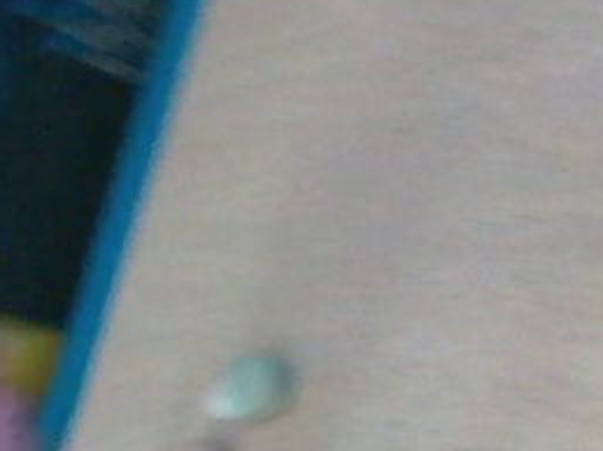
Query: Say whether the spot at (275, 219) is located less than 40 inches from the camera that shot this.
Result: yep
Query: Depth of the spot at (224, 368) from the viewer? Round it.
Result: 27 inches
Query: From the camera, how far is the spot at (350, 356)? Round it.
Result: 22 inches
